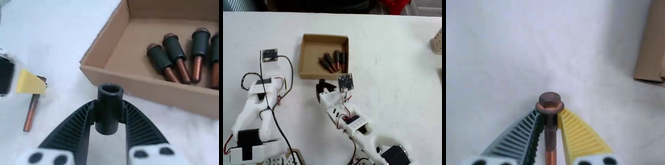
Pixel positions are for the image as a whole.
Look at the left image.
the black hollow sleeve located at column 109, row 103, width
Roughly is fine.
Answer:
Somewhere near 0.02 meters.
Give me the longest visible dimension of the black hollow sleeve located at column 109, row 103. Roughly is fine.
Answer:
close to 0.04 meters
